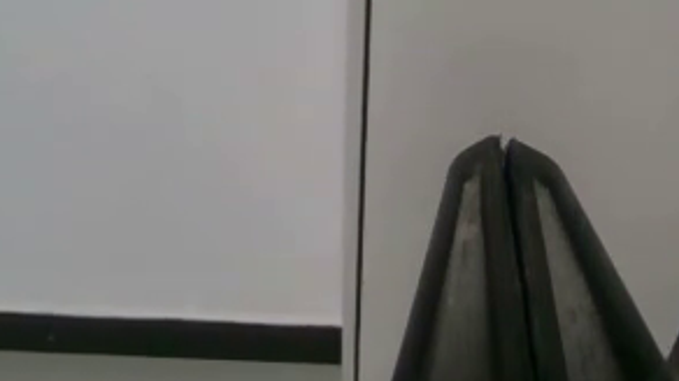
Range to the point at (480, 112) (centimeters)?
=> It's 38.3 centimeters away.
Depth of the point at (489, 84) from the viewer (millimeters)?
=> Maybe 372 millimeters.
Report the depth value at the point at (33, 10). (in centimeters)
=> Its depth is about 66.5 centimeters.
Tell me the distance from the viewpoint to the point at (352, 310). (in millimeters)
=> Approximately 476 millimeters.
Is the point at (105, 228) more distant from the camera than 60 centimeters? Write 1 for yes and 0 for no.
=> 1
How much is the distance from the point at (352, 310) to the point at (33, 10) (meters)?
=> ~0.389 meters
